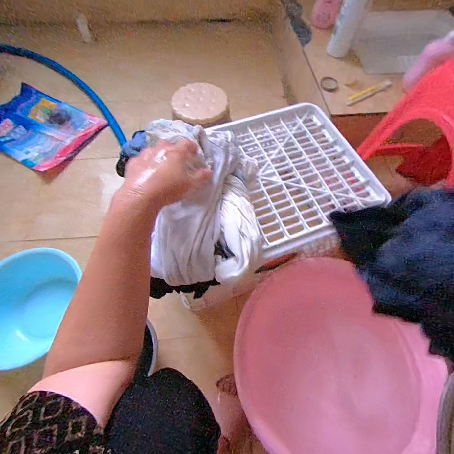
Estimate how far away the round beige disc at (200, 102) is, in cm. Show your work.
Endpoints: (171, 105), (229, 105)
Physical span ≈ 19.0 cm
Apparent span = 229 - 171 = 58 px
Focal length ≈ 240 px
Distance from the camera = focal length * physical span / apparent span = 240 * 19.0 / 58 = 78.6 cm
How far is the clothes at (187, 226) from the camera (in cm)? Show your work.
Endpoints: (159, 118), (159, 298)
Physical span ≈ 30.3 cm
Apparent span = 298 - 118 = 180 px
Distance from the camera = focal length * physical span / apparent span = 240 * 30.3 / 180 = 40.4 cm
